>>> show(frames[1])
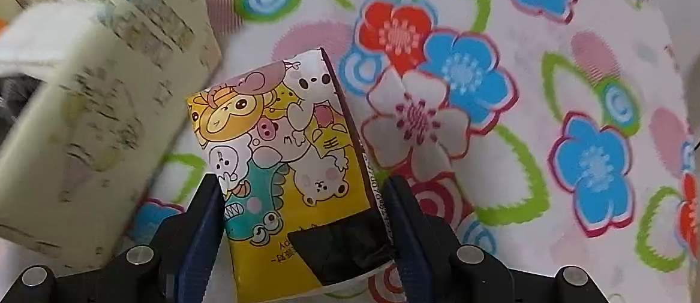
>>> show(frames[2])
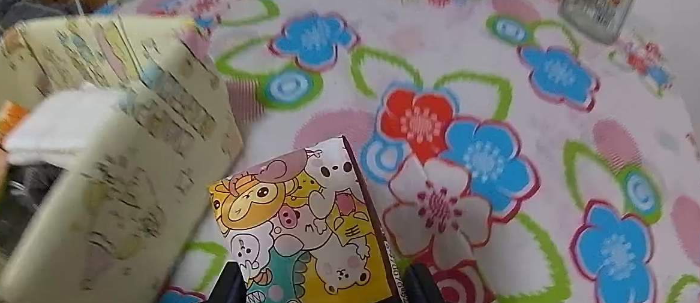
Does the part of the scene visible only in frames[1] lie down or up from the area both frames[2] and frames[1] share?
down
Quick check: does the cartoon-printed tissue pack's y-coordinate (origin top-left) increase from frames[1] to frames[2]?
yes
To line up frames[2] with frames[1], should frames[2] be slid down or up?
up
